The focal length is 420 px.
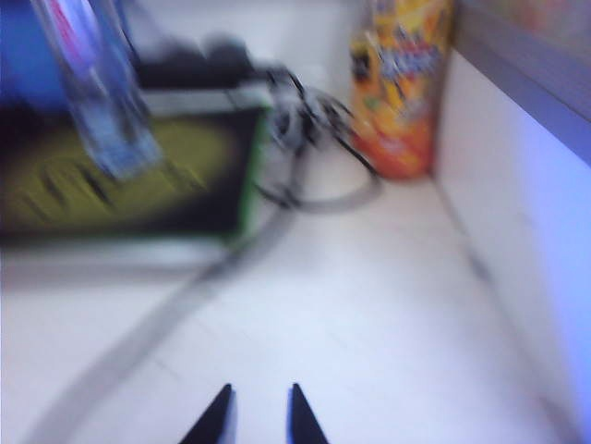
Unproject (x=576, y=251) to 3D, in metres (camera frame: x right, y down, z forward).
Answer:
(0.146, 0.016, 0.223)

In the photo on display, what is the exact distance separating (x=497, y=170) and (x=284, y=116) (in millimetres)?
268

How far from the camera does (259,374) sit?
0.892 ft

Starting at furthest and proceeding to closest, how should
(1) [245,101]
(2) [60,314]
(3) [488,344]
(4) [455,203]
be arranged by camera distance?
(1) [245,101], (4) [455,203], (2) [60,314], (3) [488,344]

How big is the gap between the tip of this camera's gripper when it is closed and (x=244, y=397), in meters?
0.180

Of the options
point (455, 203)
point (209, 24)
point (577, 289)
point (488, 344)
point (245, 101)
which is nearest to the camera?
point (577, 289)

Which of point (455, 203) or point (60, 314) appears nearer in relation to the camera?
point (60, 314)

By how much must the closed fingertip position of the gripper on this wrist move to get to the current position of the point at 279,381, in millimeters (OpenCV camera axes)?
(-5, 64, 171)

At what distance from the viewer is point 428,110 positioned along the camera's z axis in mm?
417

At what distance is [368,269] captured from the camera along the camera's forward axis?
346 millimetres

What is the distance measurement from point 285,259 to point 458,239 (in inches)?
6.03

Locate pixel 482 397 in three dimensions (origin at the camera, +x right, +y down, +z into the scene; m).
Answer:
(0.108, 0.105, 0.250)

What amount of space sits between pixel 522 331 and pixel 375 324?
9.6 cm

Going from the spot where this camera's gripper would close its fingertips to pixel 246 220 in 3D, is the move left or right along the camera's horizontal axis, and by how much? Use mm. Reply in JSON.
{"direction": "left", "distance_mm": 30}

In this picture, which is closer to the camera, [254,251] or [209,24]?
[254,251]

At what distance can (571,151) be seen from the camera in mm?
225

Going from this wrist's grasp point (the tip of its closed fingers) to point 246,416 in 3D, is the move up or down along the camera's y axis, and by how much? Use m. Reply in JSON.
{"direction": "down", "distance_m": 0.078}

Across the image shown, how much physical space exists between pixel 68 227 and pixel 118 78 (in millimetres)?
122

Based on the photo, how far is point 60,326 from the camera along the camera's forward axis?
314 mm

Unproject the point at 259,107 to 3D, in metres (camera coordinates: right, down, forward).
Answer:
(-0.046, -0.124, 0.461)

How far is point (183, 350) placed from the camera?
29.1 centimetres

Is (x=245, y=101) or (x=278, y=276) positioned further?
(x=245, y=101)

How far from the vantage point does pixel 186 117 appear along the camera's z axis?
0.454 meters

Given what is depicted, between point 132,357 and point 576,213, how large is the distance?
28.5 cm

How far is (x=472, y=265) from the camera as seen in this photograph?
1.125 ft

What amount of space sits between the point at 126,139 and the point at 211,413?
0.323 m

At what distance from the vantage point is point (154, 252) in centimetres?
29.8
